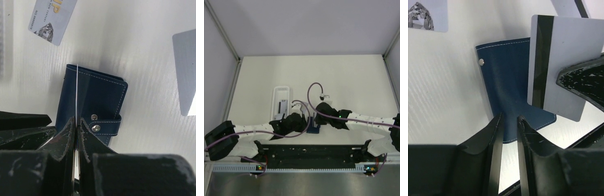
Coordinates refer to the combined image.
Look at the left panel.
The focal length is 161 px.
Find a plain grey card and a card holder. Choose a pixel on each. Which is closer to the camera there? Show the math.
Plain grey card: at (195, 73), depth ≈ 15.7 cm
Card holder: at (101, 98), depth ≈ 18.4 cm
Depths: 15.7 < 18.4
Answer: plain grey card
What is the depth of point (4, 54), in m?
0.243
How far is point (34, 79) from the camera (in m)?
0.232
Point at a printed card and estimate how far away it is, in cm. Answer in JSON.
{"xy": [52, 16], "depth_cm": 20.0}
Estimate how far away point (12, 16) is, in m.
0.223
